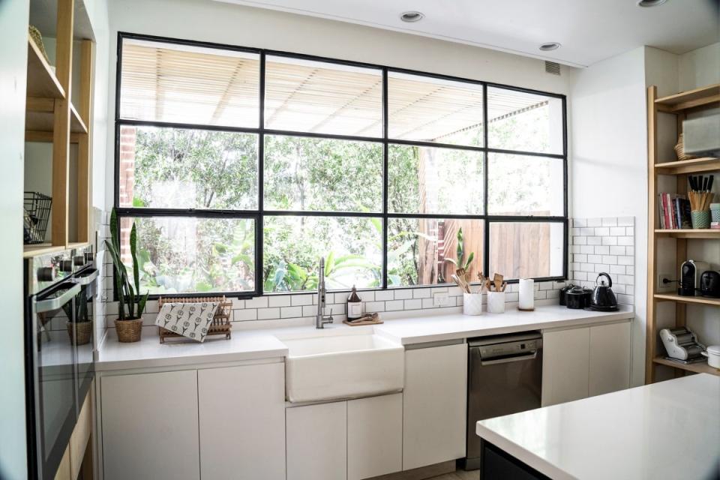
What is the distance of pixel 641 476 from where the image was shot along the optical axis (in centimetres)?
104

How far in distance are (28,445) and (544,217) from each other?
3.94 metres

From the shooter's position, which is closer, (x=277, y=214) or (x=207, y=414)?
(x=207, y=414)

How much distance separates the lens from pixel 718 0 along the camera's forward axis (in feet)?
0.98

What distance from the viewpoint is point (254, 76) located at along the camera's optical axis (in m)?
3.08

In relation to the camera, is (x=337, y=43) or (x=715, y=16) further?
(x=337, y=43)

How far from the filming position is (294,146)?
3.22 m

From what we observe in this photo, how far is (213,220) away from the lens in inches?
117

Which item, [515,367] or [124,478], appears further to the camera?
[515,367]

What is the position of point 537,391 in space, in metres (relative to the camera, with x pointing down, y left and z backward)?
(1.06, -1.24, -3.22)

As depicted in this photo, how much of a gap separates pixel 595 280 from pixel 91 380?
3785 mm

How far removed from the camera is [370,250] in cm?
367

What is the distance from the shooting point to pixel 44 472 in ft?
3.68

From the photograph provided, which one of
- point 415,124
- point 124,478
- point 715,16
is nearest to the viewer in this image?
point 715,16

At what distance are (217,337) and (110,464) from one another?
31.6 inches

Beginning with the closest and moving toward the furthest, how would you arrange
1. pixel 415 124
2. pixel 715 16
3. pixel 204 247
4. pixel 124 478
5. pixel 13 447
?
pixel 715 16
pixel 13 447
pixel 124 478
pixel 204 247
pixel 415 124

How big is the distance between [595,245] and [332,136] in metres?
2.49

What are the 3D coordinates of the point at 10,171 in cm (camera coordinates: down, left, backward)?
(-13, 68, -90)

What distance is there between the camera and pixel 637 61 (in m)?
3.57

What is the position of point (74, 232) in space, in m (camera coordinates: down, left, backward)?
(-0.04, 1.28, -2.06)

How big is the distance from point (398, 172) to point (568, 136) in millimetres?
1687

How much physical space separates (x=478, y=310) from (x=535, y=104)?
2.01m

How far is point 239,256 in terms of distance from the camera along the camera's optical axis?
300cm
